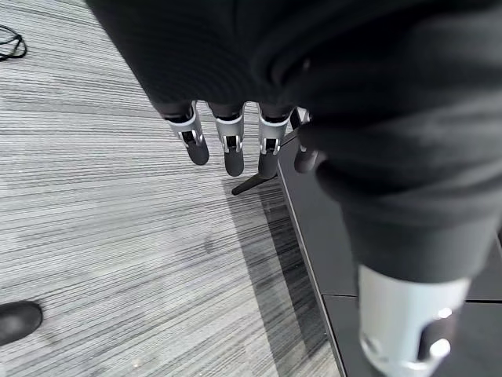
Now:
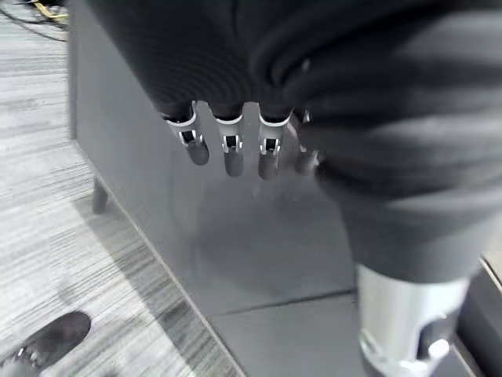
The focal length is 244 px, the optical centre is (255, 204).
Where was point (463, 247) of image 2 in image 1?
on the gripper
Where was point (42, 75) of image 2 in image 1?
hidden
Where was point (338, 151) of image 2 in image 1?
on the gripper
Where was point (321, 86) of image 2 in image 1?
on the gripper
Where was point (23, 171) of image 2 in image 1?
hidden
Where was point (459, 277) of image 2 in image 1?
on the gripper
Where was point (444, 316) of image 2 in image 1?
on the gripper
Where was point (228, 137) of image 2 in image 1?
on the gripper
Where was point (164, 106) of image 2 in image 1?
on the gripper
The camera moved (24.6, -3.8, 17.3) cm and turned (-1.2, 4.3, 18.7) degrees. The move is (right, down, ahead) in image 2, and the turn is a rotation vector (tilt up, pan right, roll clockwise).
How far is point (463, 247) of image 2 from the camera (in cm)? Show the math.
In image 1: it moves with the camera, so can't triangulate
Estimated depth ≈ 6.6 cm
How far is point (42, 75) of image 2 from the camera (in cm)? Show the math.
In image 1: hidden, so can't triangulate
Estimated depth ≈ 68.1 cm
